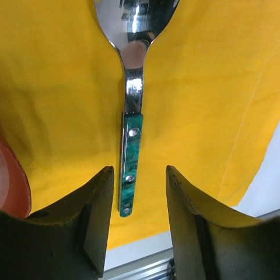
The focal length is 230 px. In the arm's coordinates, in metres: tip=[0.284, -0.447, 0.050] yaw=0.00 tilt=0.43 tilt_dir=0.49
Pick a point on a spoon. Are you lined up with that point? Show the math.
Spoon: pixel (133, 116)
Spot straight below the gripper: (129, 153)
Gap right in the picture ~ 0.003 m
Gap up in the picture ~ 0.031 m
Picture right, in the arm's axes = (cos(yaw), sin(yaw)) = (cos(0.00), sin(0.00)) = (1.000, 0.000)
Picture up, in the arm's axes = (-sin(yaw), cos(yaw)) = (0.000, 1.000)
Move = gap right * picture right + gap up * picture up = 0.003 * (1.000, 0.000) + 0.031 * (0.000, 1.000) = (0.003, 0.031) m
Goal = tip + move = (0.284, -0.447) + (0.003, 0.031) = (0.287, -0.416) m
Length of the move = sqrt(0.003**2 + 0.031**2) = 0.031 m
Lined up (within 0.02 m)? 0.031 >= 0.02, so no
